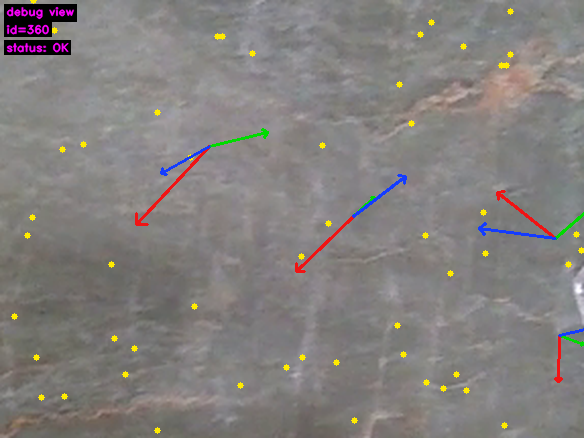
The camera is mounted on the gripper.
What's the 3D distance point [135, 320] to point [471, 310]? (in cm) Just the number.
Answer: 8.2
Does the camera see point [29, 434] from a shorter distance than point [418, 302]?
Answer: yes
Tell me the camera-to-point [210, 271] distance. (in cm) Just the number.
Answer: 13.2
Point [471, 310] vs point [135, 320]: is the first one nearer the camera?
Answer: no
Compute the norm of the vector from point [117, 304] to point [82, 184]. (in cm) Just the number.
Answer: 2.0
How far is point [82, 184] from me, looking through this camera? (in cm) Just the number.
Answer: 11.5
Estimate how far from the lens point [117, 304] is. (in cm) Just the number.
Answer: 12.2
